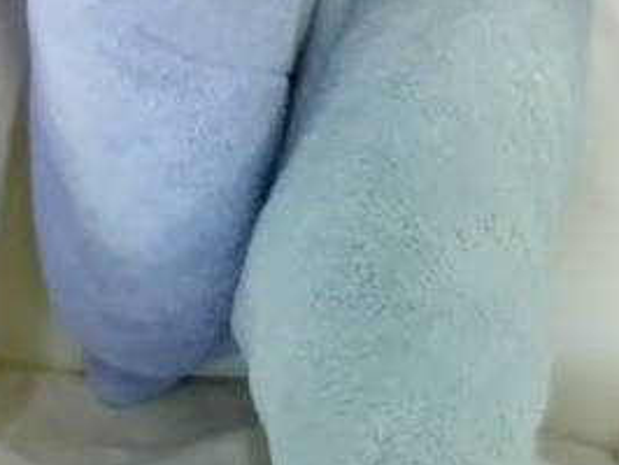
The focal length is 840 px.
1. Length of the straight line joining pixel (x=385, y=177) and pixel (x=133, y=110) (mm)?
66
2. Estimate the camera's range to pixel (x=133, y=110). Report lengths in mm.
194
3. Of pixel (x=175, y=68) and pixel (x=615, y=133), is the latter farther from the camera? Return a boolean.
true
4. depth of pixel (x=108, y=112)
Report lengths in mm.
195
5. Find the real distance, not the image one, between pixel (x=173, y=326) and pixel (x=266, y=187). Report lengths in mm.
60
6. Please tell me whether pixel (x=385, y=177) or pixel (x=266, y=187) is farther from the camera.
pixel (x=266, y=187)
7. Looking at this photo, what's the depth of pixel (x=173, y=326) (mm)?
258
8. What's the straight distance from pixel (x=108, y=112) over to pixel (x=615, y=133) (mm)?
196
